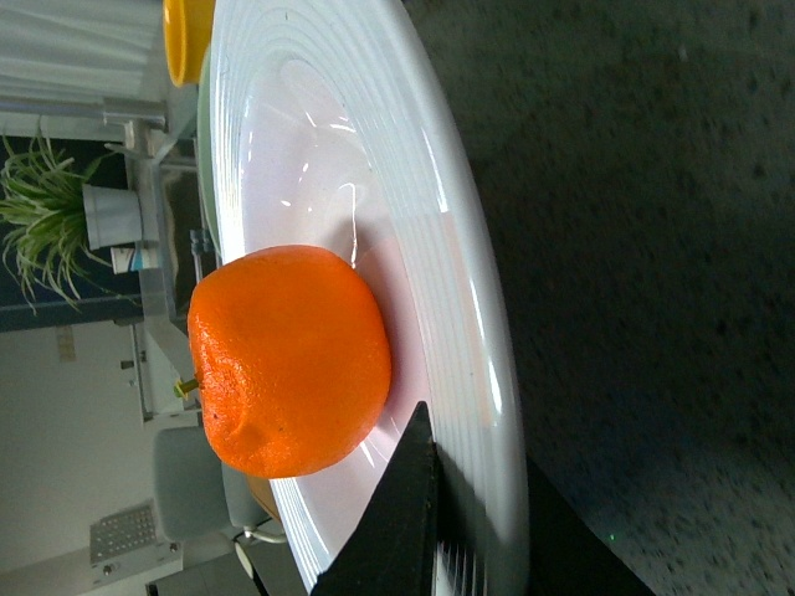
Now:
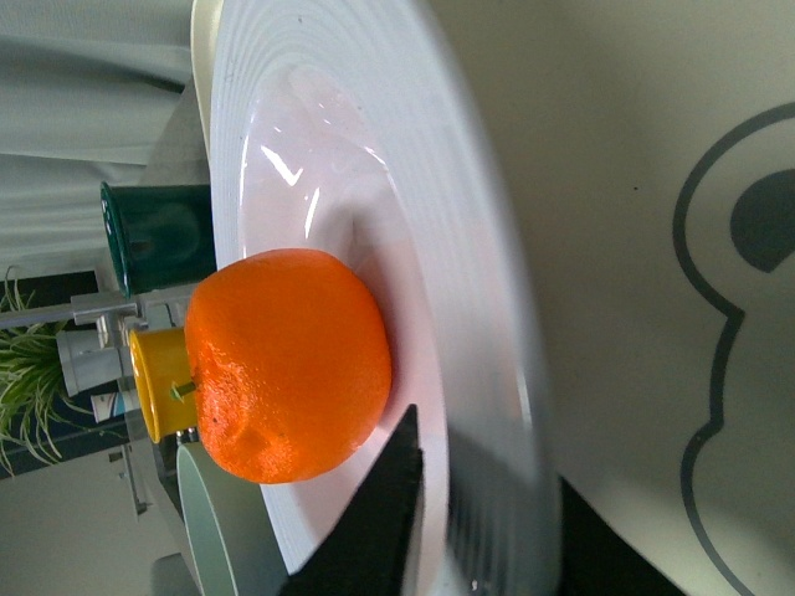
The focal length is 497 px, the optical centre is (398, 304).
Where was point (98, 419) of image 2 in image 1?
[117, 271]
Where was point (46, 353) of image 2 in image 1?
[72, 197]
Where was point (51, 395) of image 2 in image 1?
[74, 244]
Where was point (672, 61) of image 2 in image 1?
out of view
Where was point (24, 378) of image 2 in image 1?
[50, 218]
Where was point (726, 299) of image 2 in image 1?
out of view
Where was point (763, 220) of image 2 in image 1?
out of view
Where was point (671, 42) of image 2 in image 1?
out of view
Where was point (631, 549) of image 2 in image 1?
on the gripper
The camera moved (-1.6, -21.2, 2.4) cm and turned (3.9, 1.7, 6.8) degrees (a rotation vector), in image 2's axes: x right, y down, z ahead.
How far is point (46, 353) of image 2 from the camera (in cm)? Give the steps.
Match in image 1: (72, 197)
Lens distortion: small
With the camera's turn undone = (72, 197) rotated by (-3.9, -1.7, -6.8) degrees = (45, 270)
Shift in y = 270 − 353 = -83 px
Pixels from centre = 270 − 304 = -34 px
Depth = (focal length × move down − pixels from centre × move ahead) ÷ shift = (497 × (-21.2) − (-34) × 2.4) ÷ (-83) = (-10536.4 − (-81.6)) ÷ (-83) = -10454.8 ÷ (-83) = 126.0 cm
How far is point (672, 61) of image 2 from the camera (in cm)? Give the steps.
Match in image 1: out of view, so can't triangulate
Depth by eye ≈ 7.5 cm
